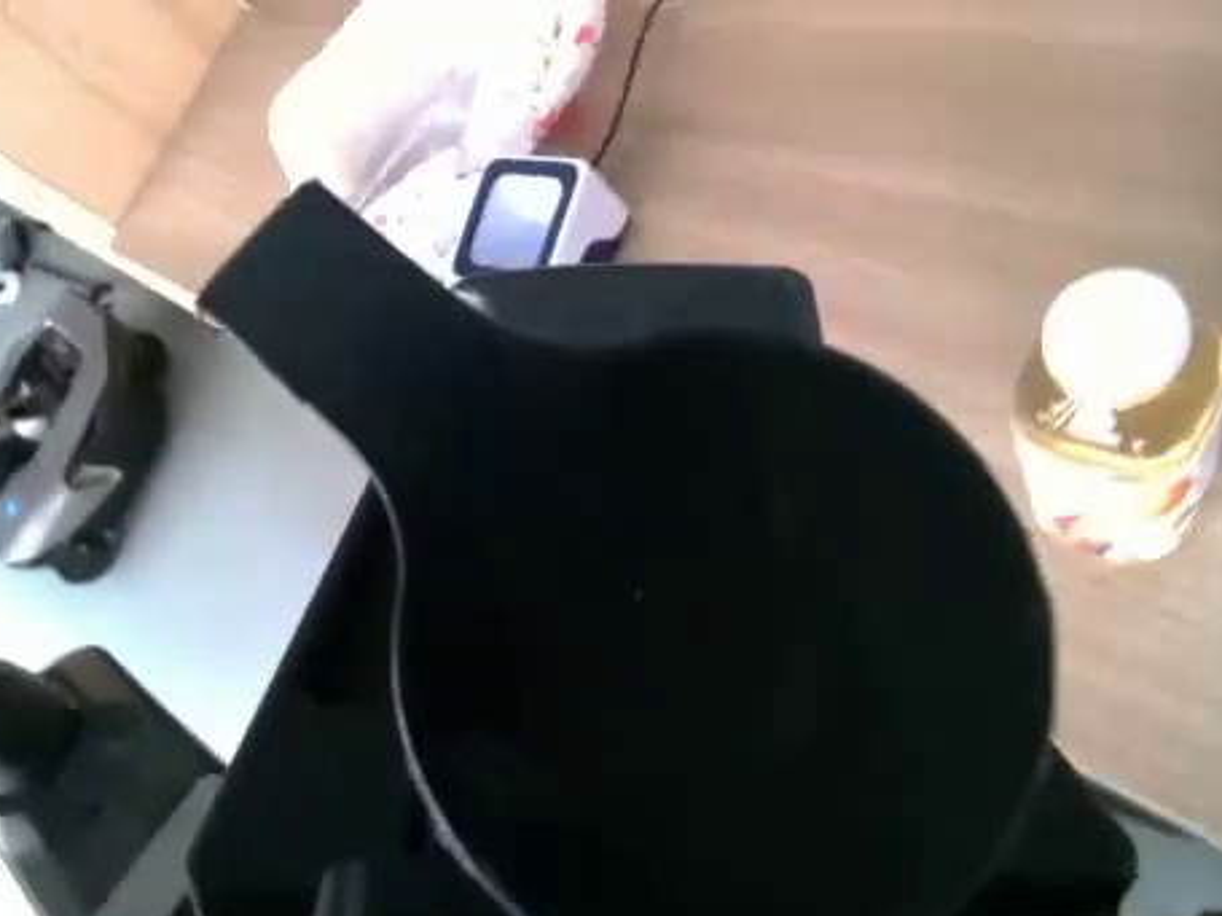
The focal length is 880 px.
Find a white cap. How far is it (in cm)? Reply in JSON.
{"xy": [1115, 331], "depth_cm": 28.4}
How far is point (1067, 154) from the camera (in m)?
0.485
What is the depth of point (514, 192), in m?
0.602
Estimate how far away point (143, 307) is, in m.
2.383
